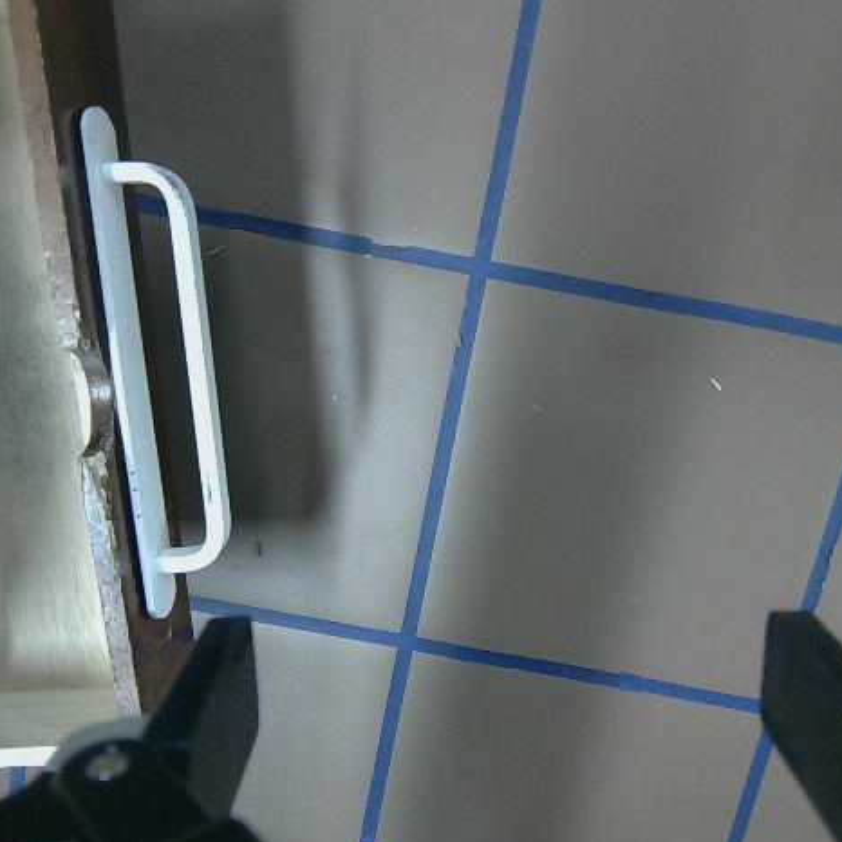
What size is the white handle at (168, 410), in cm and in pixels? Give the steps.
True span ≈ 16.3 cm
Edges: (136, 163), (189, 572)
Span in the image = √((189 - 136)² + (572 - 163)²) = 412 px
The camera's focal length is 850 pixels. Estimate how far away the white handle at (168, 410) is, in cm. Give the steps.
Distance = focal length × true span / span in the image = 850 × 16.3 / 412 = 33.6 cm
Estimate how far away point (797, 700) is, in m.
0.13
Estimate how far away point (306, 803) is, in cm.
56.6
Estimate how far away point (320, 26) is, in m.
0.45
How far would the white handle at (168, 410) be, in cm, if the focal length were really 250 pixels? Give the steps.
Distance = focal length × true span / span in the image = 250 × 16.3 / 412 = 9.9 cm
